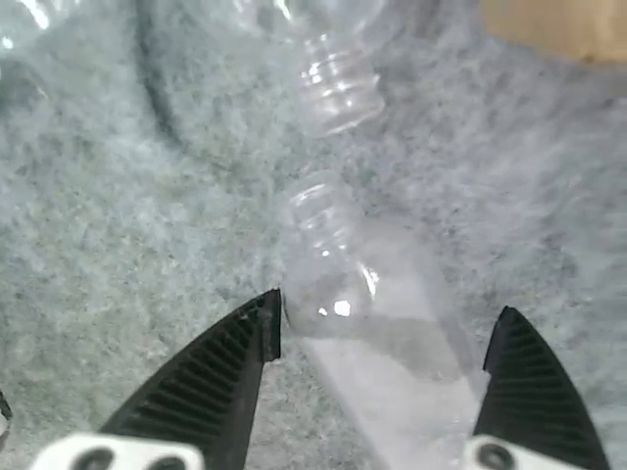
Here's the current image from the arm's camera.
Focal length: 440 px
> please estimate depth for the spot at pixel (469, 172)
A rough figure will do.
12 centimetres or so.
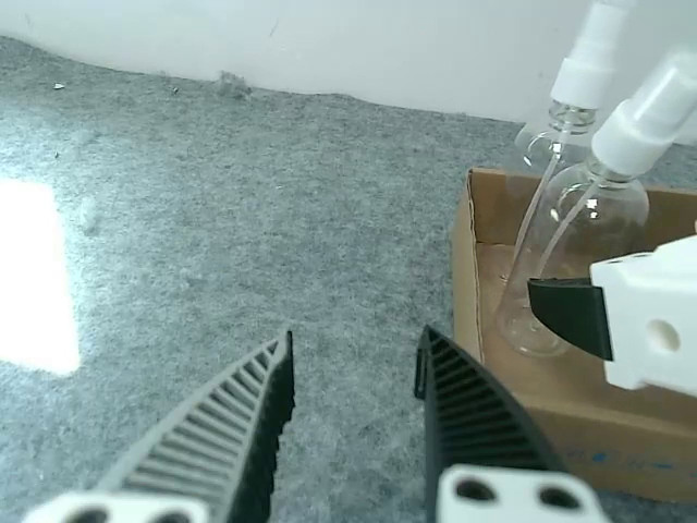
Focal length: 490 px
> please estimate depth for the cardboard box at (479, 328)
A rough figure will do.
20 centimetres or so.
